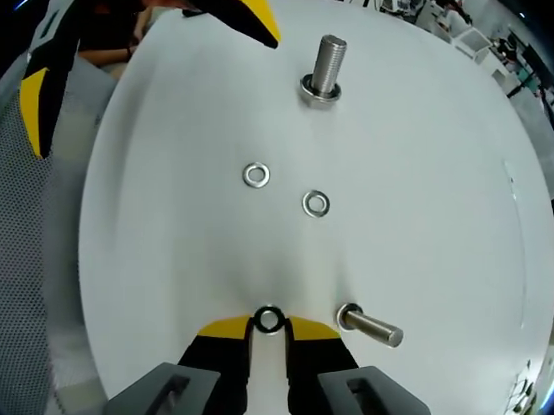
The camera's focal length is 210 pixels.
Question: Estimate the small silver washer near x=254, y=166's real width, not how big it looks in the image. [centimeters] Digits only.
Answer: 1.8

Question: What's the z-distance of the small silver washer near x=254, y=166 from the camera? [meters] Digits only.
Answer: 0.148

